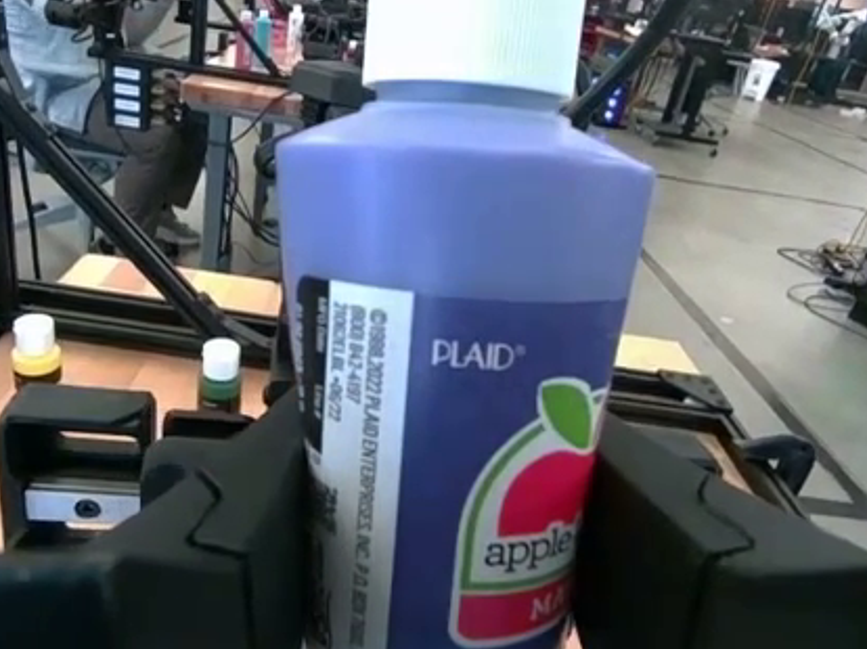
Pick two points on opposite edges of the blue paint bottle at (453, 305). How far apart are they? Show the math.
Actual size ≈ 4.0 cm
Opposite edges: (290, 305), (625, 305)
Apparent size = 625 − 290 = 335 px
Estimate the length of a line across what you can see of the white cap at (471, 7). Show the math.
Actual size ≈ 2.5 cm
Opposite edges: (370, 1), (583, 14)
Apparent size = √((583 − 370)² + (14 − 1)²) = 213 px
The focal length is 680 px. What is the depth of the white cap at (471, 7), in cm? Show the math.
Depth = focal length × actual size ÷ apparent size = 680 × 2.5 ÷ 213 = 8.0 cm
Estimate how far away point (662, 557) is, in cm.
6.8
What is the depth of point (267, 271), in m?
2.42
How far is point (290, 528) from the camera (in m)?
0.08
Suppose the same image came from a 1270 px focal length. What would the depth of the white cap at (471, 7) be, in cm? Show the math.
Depth = focal length × actual size ÷ apparent size = 1270 × 2.5 ÷ 213 = 14.9 cm
